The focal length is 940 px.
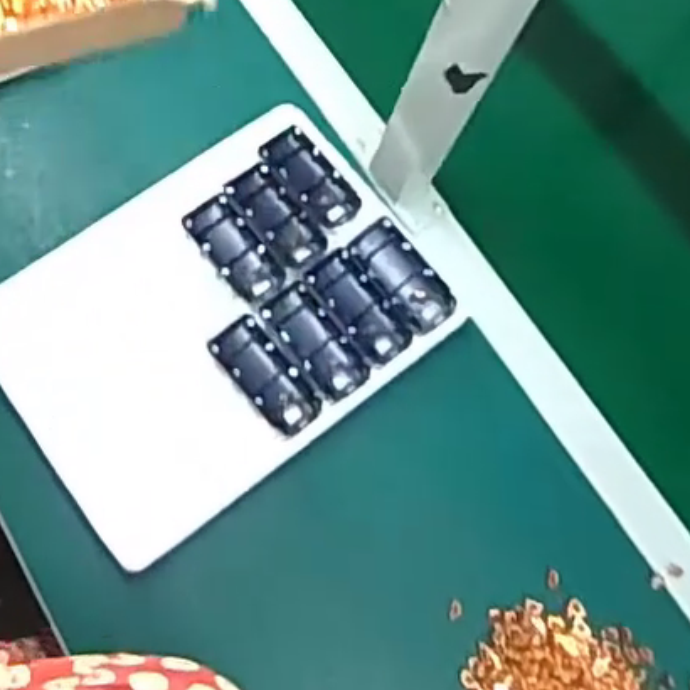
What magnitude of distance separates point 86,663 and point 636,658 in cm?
51.8

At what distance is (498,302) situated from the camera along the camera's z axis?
0.82 m

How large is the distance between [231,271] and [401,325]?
5.49 inches

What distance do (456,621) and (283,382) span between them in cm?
21.6

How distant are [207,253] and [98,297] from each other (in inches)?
3.68

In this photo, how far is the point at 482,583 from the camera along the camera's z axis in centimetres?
76.0

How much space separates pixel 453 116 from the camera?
717mm

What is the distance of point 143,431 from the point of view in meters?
0.72

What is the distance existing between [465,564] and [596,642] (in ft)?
0.34

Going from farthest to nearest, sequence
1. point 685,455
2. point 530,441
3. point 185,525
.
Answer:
point 685,455, point 530,441, point 185,525

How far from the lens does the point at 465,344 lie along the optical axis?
77.9cm

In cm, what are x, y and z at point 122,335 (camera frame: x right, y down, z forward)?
(-17.4, -0.7, 72.6)

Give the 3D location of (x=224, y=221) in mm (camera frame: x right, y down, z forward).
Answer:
(-97, -100, 749)

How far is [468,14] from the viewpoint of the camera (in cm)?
58.9

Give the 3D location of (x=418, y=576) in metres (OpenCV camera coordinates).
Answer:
(0.051, 0.171, 0.759)

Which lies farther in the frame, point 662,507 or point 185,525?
point 662,507

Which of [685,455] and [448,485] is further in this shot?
[685,455]

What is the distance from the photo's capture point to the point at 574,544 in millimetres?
773

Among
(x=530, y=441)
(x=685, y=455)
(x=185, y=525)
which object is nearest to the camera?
(x=185, y=525)

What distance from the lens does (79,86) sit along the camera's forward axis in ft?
2.58

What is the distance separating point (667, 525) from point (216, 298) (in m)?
0.39

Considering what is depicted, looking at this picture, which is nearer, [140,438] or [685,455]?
[140,438]

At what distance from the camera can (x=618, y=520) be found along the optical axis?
78.9 centimetres
